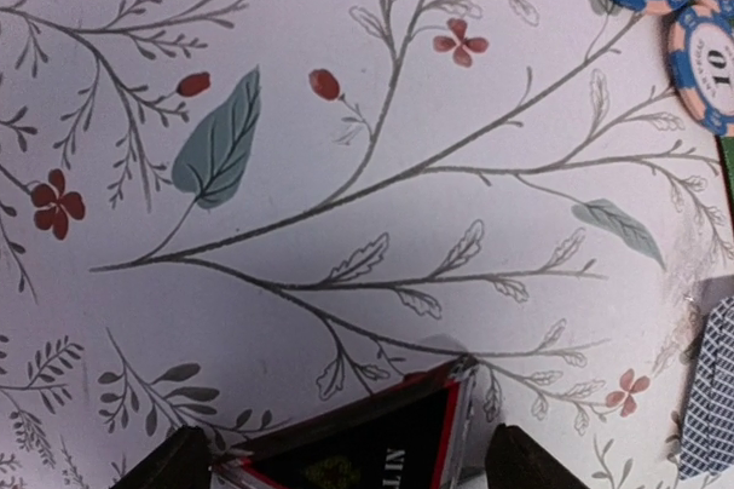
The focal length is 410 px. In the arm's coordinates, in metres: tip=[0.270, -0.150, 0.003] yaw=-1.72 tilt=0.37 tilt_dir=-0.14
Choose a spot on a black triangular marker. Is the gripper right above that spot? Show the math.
Black triangular marker: at (369, 469)
Where the gripper would land: (350, 451)
Gap right in the picture ≈ 0.004 m
Gap up in the picture ≈ -0.002 m
Picture right, in the arm's axes = (cos(yaw), sin(yaw)) = (cos(-1.72), sin(-1.72)) = (-0.149, -0.989)
Picture up, in the arm's axes = (-sin(yaw), cos(yaw)) = (0.989, -0.149)
Move = gap right × picture right + gap up × picture up = 0.004 × (-0.149, -0.989) + (-0.002) × (0.989, -0.149) = (-0.003, -0.004) m
Goal = tip + move = (0.270, -0.150) + (-0.003, -0.004) = (0.267, -0.154) m
Length of the move = √((-0.003)² + (-0.004)²) = 0.005 m
Lined up (within 0.02 m)? 0.005 < 0.02, so yes
